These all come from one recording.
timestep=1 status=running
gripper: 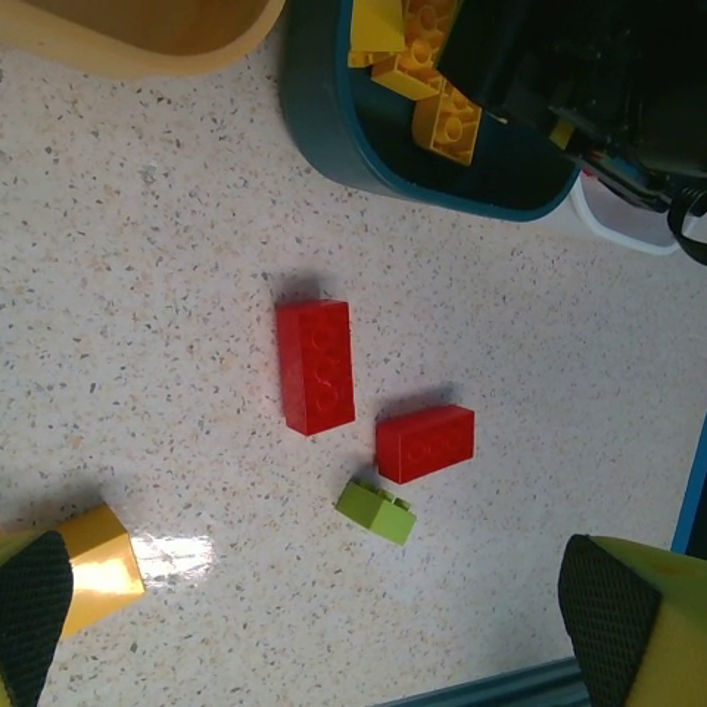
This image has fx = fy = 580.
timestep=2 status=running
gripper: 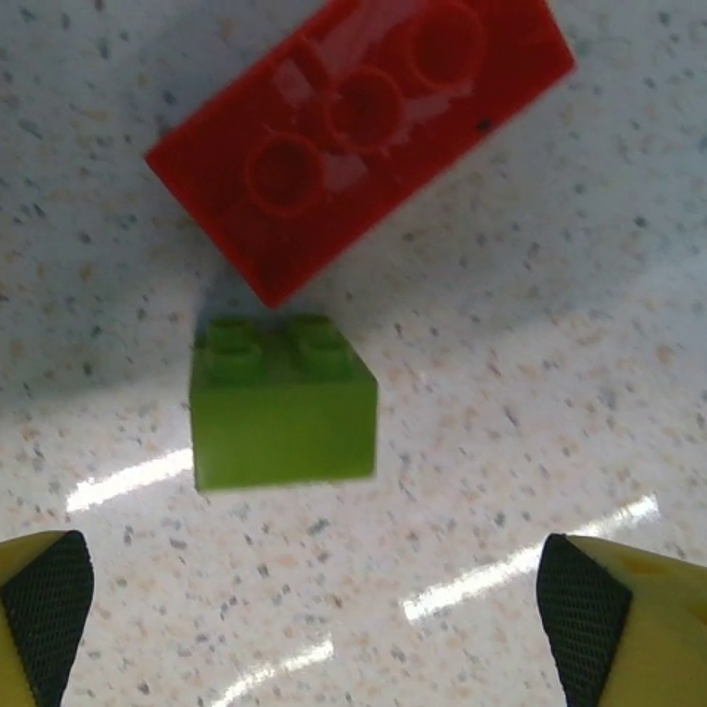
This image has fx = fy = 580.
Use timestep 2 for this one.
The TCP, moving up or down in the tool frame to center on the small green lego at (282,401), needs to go 0.9 inches up.
